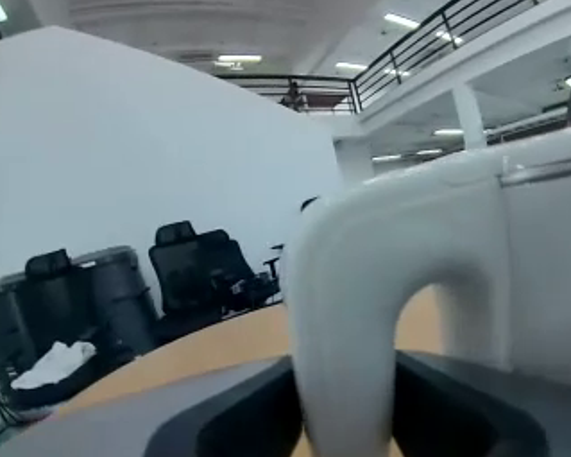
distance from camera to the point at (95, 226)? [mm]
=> 2501mm.
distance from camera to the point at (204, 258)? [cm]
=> 253.4cm.
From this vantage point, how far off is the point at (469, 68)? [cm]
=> 300.6cm.
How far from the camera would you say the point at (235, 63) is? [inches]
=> 297.4in.
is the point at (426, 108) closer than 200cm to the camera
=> Nope.
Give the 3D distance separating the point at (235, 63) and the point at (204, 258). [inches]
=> 287.0in.
